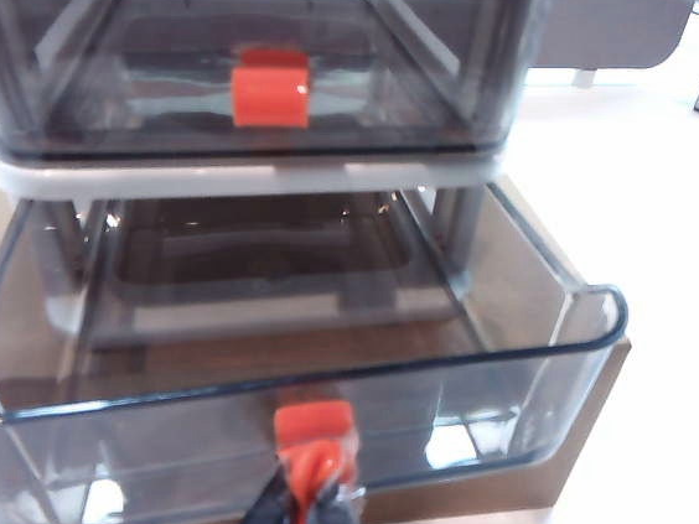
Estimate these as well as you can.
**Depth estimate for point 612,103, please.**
64.5 centimetres

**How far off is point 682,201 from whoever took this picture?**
45.8 centimetres

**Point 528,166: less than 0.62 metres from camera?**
Yes

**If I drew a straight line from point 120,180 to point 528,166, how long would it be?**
42.3 centimetres

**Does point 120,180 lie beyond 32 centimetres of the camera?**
No

